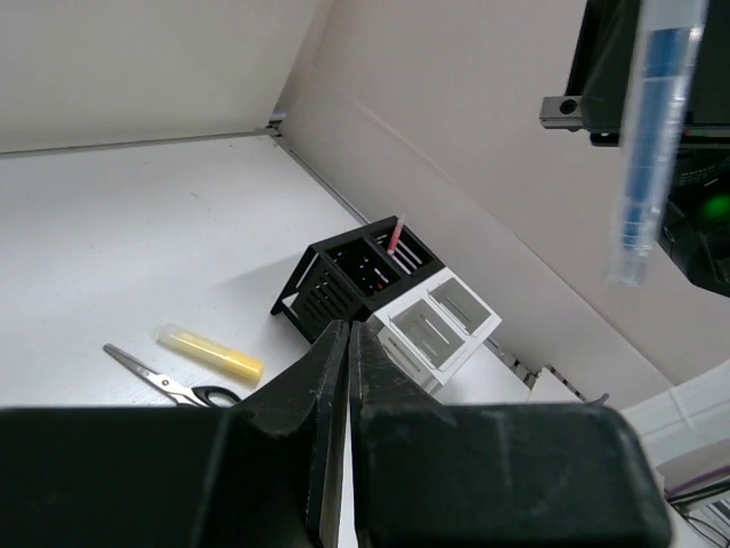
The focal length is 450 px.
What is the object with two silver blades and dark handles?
It is a pair of scissors.

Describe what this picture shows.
A dark gripper points over a white table holding scissors, a yellow tube-shaped object, and a black and a white compartment holder, with part of another robot arm and a blurry blue and clear object at the upper right.

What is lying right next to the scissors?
A yellow tube-shaped object

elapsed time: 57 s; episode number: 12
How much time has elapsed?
57 s

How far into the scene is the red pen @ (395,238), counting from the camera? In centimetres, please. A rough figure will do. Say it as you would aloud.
Sixty-three centimetres

